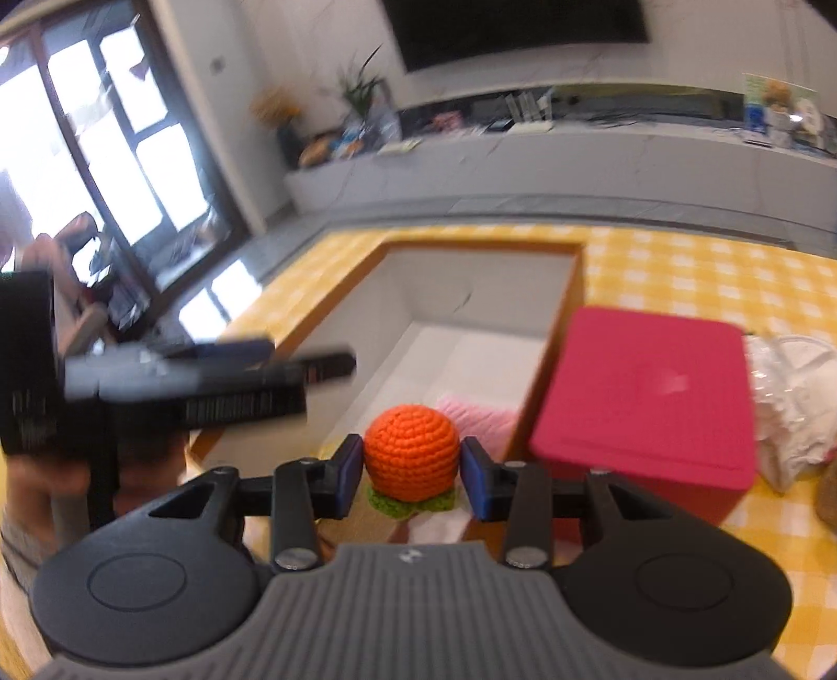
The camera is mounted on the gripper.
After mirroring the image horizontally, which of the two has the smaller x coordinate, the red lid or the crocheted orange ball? the red lid
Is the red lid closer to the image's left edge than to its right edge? no
